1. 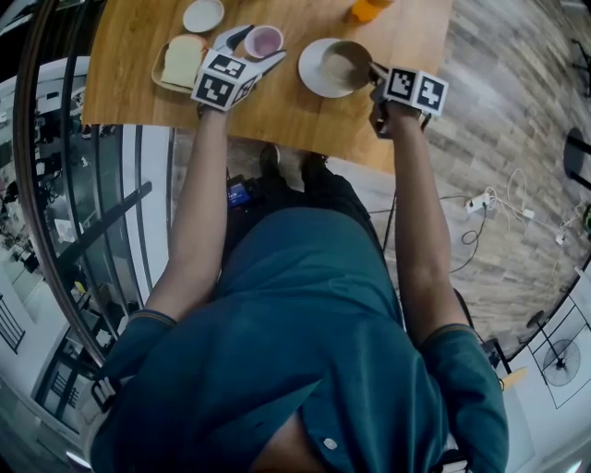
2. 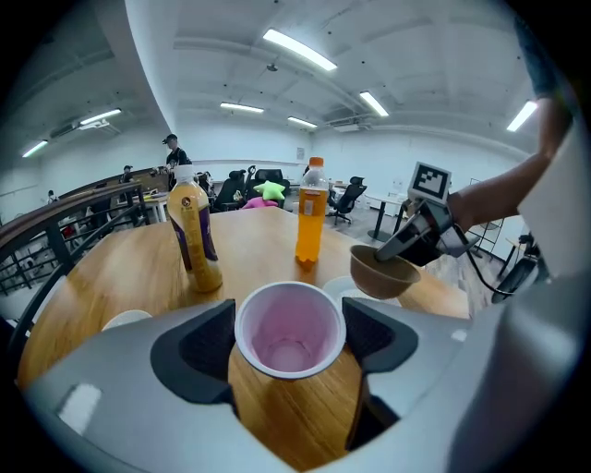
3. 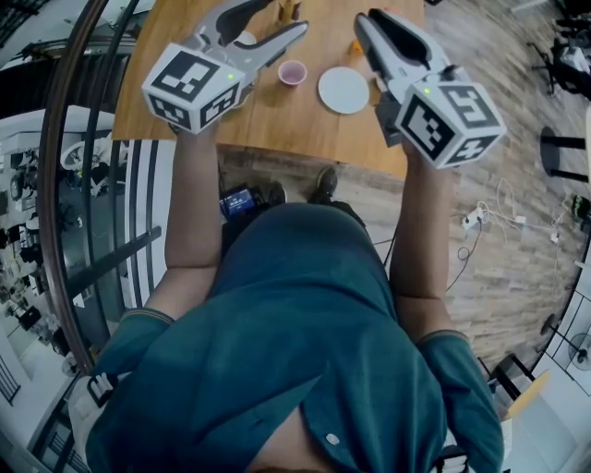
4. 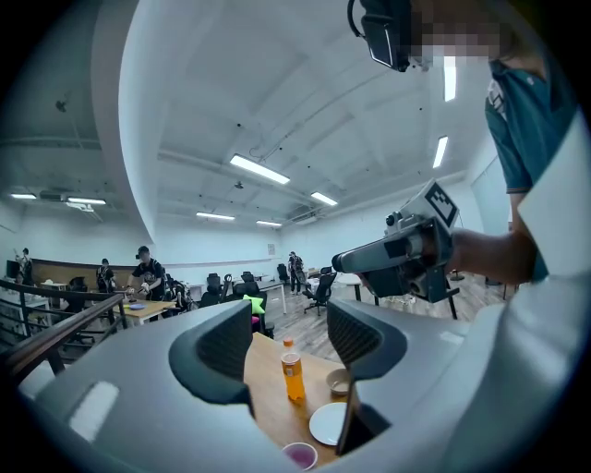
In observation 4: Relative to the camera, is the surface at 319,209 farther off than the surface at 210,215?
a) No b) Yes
b)
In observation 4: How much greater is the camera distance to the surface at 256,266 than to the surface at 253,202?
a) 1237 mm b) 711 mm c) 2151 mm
a)
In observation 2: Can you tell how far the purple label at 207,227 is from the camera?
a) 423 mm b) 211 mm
b)
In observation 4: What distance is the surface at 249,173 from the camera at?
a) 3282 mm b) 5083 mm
a)
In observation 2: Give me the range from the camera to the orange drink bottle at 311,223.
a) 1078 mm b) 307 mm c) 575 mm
b)
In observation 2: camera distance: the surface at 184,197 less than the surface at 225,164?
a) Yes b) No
a)
